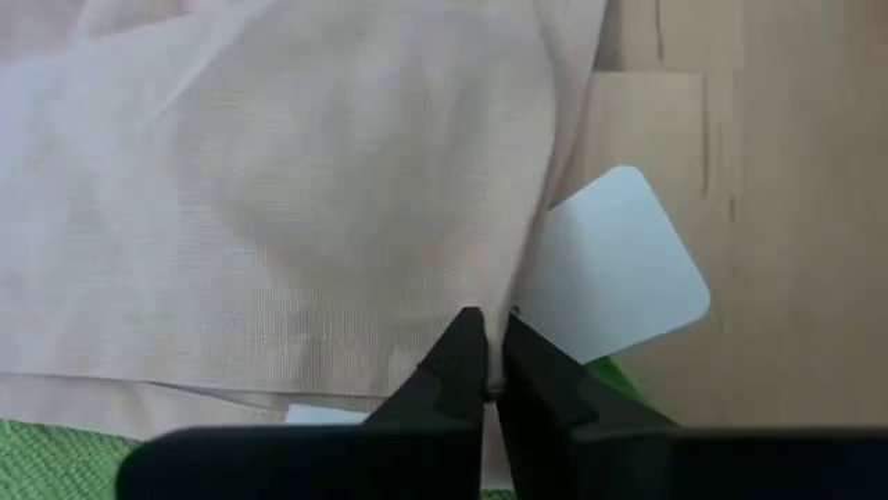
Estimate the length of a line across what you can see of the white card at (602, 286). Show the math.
Real size ≈ 4.4 cm
Opposite edges: (556, 207), (636, 343)
Apparent size = √((636 − 556)² + (343 − 207)²) = 158 px
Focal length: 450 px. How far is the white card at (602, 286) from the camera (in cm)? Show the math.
Depth = focal length × real size / apparent size = 450 × 4.4 / 158 = 12.5 cm
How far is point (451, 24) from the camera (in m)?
0.14
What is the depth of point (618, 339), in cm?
12.3
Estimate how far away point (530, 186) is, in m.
0.13
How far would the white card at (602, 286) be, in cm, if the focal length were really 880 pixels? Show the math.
Depth = focal length × real size / apparent size = 880 × 4.4 / 158 = 24.5 cm
